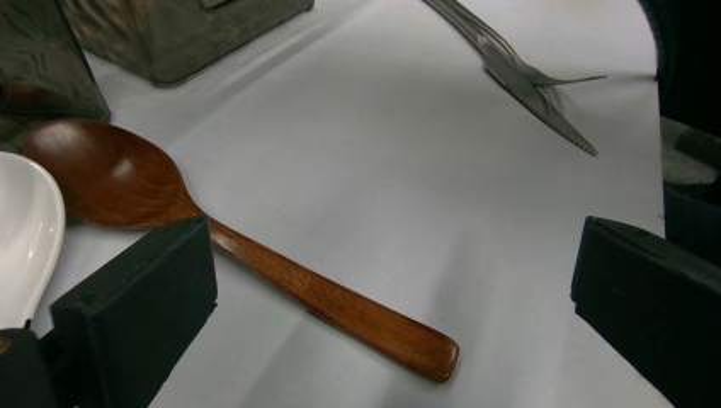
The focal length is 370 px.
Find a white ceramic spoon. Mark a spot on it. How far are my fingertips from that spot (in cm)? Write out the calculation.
Where the fingertips would meet: pixel (394, 225), depth ~ 11.2 cm
White ceramic spoon: pixel (31, 199), depth ~ 13.0 cm
Forward = object depth - fingertip depth = 13.0 - 11.2 = 1.8 cm
Right of the fingertips ~ -12.7 cm
Down from the fingertips ~ -0.8 cm
Distance = sqrt(forward**2 + right**2 + down**2) = sqrt(1.8**2 + (-12.7)**2 + (-0.8)**2) = 12.9 cm
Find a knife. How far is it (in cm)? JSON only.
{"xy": [499, 67], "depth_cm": 25.8}
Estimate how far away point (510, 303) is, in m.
0.144
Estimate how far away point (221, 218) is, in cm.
15.3
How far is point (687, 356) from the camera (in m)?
0.060
